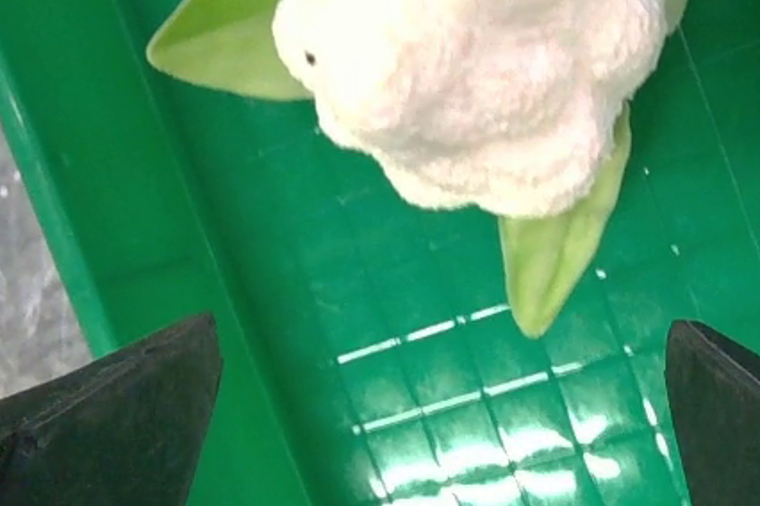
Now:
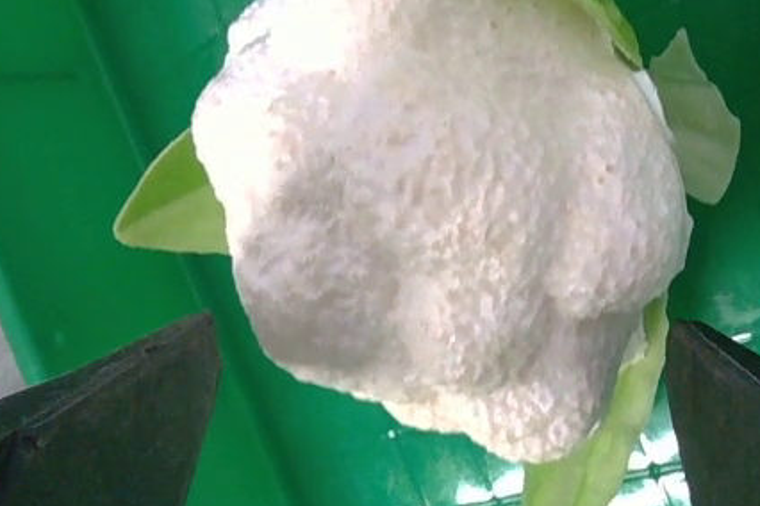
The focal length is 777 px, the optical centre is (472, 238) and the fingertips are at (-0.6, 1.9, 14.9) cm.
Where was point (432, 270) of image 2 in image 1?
[507, 19]
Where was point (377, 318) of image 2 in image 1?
[452, 65]
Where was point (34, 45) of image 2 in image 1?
out of view
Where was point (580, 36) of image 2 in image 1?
out of view
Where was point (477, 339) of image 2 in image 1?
[532, 79]
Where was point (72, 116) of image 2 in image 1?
out of view
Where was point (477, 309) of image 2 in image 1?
[534, 54]
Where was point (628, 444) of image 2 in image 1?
[597, 226]
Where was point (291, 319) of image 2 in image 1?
[378, 70]
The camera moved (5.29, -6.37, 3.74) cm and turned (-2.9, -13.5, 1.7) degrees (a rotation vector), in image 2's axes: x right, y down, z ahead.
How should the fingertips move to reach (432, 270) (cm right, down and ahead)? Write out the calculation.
In image 1: (507, 19)
Lens distortion: small
Corrected for the turn = (507, 19) rotated by (2.9, 13.5, -1.7) degrees = (690, -38)
Disparity in y = -38 - 270 = -308 px
Pixels from centre = -38 - 238 = -276 px
Depth = (focal length * move down - pixels from centre * move ahead) / disparity = (777 * (-6.37) - (-276) * 3.74) / (-308) = (-4949.49 - (-1032.24)) / (-308) = -3917.25 / (-308) = 12.7 cm
Right of the camera = (x - centre x) * depth / focal length = (432 - 472) * 12.7 / 777 = -0.7 cm
Down from the camera = (y - centre y) * depth / focal length = (270 - 238) * 12.7 / 777 = 0.5 cm
Offset = (right, down, depth) - fingertips = (-0.7, 0.5, 12.7) - (-0.6, 1.9, 14.9) = (-0.1, -1.4, -2.2) cm
Between the fingers? no
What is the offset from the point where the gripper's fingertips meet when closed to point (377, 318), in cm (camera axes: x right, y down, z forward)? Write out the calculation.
In image 1: (452, 65)
Lens distortion: small
Corrected for the turn = (452, 65) rotated by (2.9, 13.5, -1.7) degrees = (632, 17)
Disparity in y = 17 - 318 = -301 px
Pixels from centre = 17 - 238 = -221 px
Depth = (focal length * move down - pixels from centre * move ahead) / disparity = (777 * (-6.37) - (-221) * 3.74) / (-301) = (-4949.49 - (-826.54)) / (-301) = -4122.95 / (-301) = 13.7 cm
Right of the camera = (x - centre x) * depth / focal length = (377 - 472) * 13.7 / 777 = -1.7 cm
Down from the camera = (y - centre y) * depth / focal length = (318 - 238) * 13.7 / 777 = 1.4 cm
Offset = (right, down, depth) - fingertips = (-1.7, 1.4, 13.7) - (-0.6, 1.9, 14.9) = (-1.1, -0.5, -1.2) cm
Between the fingers? maybe
